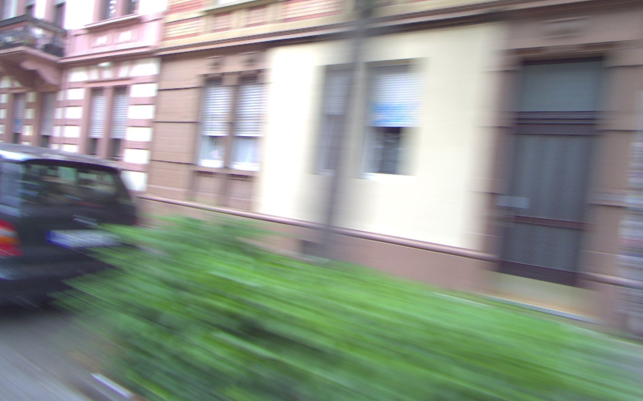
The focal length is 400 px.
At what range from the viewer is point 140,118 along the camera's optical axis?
999cm

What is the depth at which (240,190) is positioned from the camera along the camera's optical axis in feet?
27.4

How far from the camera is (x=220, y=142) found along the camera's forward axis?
9112 mm

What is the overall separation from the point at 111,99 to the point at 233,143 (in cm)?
466

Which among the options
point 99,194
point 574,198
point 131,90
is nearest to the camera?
point 99,194

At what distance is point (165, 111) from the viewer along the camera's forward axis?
9.66 metres

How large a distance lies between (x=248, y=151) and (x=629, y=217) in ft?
21.6

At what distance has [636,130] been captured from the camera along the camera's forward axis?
15.5 feet

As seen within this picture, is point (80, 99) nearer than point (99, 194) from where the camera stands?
No

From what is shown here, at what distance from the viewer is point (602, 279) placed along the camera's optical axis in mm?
4804

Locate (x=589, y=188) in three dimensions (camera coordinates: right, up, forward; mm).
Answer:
(3530, 146, 5191)

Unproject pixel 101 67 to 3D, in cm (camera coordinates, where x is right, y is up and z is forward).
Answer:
(-581, 338, 1079)

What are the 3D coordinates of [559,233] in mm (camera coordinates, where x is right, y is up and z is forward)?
(3246, -429, 5371)

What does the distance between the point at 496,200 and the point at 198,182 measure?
625 centimetres

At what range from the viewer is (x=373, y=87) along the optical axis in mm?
2748

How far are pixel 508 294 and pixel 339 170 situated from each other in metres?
4.14

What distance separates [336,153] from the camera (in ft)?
8.85

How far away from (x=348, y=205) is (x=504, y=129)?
400cm

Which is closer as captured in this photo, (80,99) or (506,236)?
(506,236)

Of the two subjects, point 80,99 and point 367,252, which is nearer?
point 367,252

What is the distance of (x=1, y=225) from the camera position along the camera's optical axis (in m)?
3.34

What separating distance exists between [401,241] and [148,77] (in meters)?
7.45

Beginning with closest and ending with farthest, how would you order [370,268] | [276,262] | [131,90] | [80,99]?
[370,268], [276,262], [131,90], [80,99]
